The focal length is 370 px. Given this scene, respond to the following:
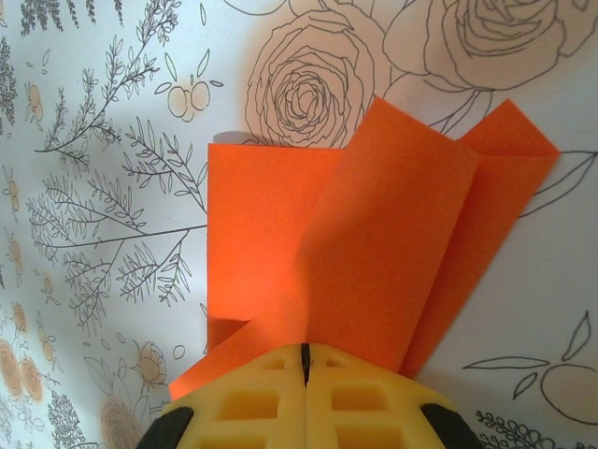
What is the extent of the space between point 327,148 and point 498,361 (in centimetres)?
5.6

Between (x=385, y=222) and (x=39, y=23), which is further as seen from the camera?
(x=39, y=23)

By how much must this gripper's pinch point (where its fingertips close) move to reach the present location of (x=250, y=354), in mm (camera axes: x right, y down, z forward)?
(-16, 2, 12)

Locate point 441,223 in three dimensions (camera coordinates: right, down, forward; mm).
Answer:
(27, 0, 69)

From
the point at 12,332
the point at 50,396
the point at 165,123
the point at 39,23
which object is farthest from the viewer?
the point at 12,332

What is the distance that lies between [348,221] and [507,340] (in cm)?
3.8

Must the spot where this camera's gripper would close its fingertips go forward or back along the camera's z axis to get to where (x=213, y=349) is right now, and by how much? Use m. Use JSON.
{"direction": "forward", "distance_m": 0.019}

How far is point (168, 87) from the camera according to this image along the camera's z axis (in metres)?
0.11

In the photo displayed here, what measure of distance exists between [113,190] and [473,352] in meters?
0.13

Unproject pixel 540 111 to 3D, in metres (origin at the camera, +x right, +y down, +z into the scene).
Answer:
(0.040, -0.019, 0.060)

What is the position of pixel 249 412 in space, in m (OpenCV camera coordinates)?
(-0.010, 0.037, 0.072)

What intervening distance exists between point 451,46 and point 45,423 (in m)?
0.29

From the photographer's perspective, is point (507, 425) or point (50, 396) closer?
point (507, 425)

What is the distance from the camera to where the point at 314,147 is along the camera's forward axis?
86 millimetres

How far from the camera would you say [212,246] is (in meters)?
0.11

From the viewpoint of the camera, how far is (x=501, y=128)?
0.06m

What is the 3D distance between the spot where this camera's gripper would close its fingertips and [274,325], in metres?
0.01

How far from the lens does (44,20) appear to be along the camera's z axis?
0.15 meters

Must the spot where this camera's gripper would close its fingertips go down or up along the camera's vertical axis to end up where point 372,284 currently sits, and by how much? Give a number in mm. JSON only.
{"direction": "up", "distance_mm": 22}

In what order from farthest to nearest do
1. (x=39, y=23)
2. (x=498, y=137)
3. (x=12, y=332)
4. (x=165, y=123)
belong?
(x=12, y=332) → (x=39, y=23) → (x=165, y=123) → (x=498, y=137)

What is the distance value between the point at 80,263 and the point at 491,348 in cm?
16.7

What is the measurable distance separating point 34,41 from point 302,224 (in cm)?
16.1

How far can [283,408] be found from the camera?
6.3cm

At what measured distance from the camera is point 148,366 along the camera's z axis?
143 millimetres

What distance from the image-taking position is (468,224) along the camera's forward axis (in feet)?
0.22

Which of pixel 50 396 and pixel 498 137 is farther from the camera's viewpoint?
pixel 50 396

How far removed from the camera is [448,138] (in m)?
0.07
